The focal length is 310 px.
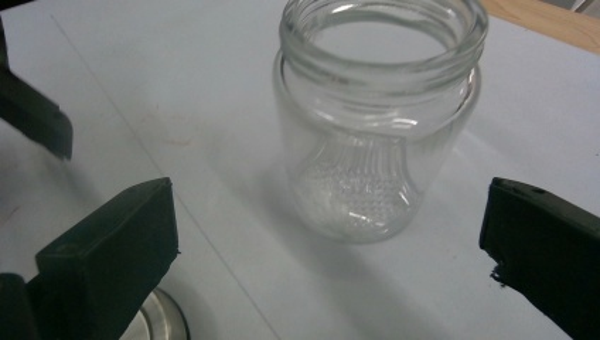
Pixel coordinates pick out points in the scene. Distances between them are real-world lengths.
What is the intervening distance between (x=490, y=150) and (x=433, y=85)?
0.211 feet

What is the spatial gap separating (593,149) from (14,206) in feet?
1.127

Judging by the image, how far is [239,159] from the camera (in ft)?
0.632

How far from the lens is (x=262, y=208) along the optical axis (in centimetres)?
17.1

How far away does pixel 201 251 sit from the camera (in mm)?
159

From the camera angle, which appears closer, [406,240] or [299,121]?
[406,240]

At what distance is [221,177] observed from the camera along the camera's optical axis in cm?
18.5

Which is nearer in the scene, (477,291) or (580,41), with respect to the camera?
(477,291)

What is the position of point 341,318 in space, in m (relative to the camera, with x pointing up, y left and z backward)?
(-0.066, -0.019, -0.136)

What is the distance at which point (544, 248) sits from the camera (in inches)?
2.77

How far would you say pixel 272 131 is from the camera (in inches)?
8.09

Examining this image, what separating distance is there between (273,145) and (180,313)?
0.352 ft

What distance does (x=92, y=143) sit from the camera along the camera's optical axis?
0.681 ft

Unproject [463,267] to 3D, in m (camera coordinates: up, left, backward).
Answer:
(-0.046, -0.078, -0.146)

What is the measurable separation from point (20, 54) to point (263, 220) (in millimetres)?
285

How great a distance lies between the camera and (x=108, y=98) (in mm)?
234

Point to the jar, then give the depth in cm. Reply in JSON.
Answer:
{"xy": [379, 121], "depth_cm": 20.4}

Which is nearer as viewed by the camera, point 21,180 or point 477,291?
point 477,291
